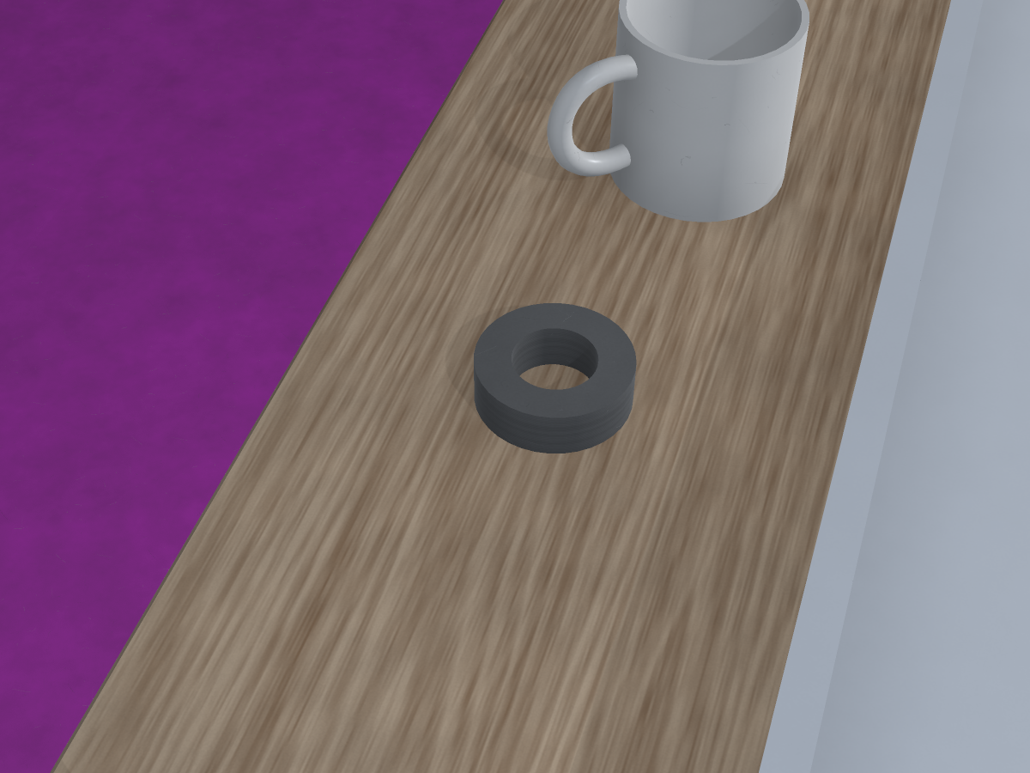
[INFO] measured depth of the mug located at (693, 107): 64.5 centimetres.
[INFO] viewer distance to the surface at (941, 222): 68.2 centimetres.
[INFO] real distance the surface at (322, 136) to the mug located at (693, 107): 145.5 centimetres.
[INFO] the surface at (523, 182) to the surface at (911, 695) depth separation: 18.3 centimetres.
[INFO] front-most of the surface at (322, 136), the surface at (499, 740): The surface at (499, 740).
[INFO] the surface at (942, 588) to the surface at (523, 182) straight line: 25.9 centimetres.
